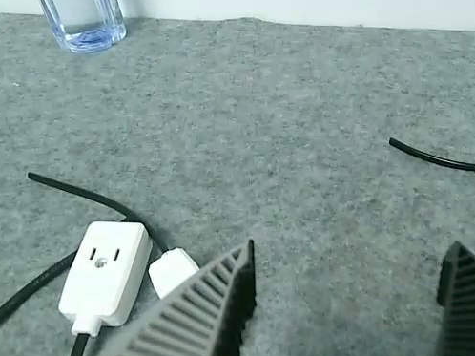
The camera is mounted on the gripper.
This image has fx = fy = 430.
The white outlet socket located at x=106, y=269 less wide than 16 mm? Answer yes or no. No
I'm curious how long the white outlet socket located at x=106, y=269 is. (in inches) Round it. I'd say 2 in.
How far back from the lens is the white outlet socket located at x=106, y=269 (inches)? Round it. It's roughly 8 in from the lens.
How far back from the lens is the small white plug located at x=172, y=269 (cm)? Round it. 20 cm.
